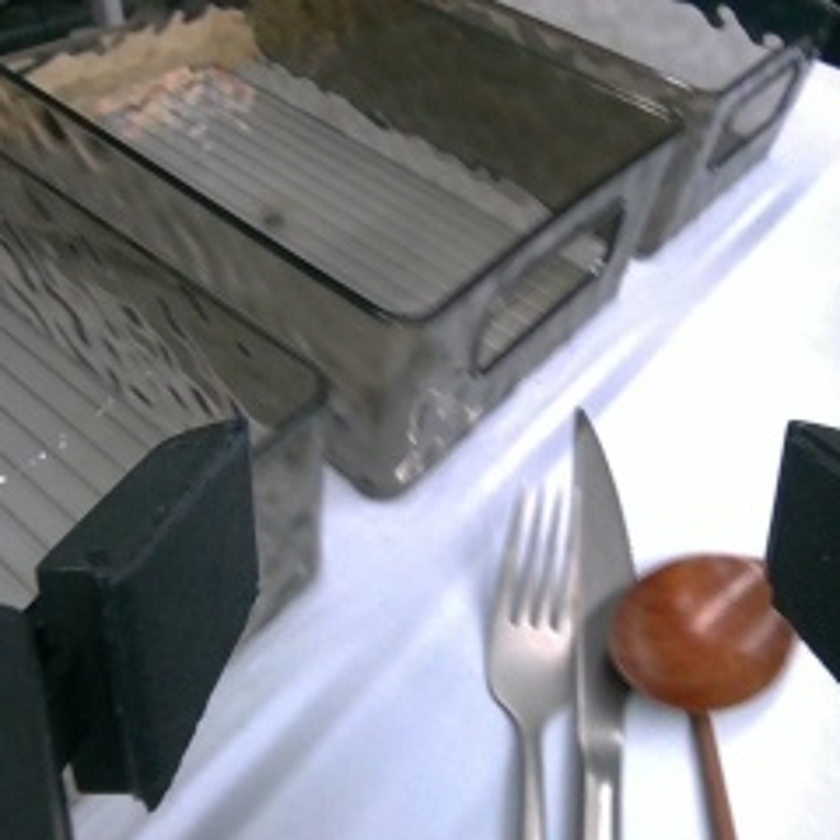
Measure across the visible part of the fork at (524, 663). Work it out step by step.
True span ≈ 2.1 cm
Opposite edges: (491, 661), (567, 667)
Apparent span = sqrt((567 - 491)^2 + (667 - 661)^2) = 76 px
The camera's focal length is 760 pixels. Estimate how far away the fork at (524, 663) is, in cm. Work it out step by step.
Distance = focal length * true span / apparent span = 760 * 2.1 / 76 = 21.0 cm
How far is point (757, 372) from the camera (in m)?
0.299
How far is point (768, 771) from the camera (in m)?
0.200
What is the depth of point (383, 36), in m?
0.327
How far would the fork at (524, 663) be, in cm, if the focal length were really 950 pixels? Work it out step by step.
Distance = focal length * true span / apparent span = 950 * 2.1 / 76 = 26.2 cm
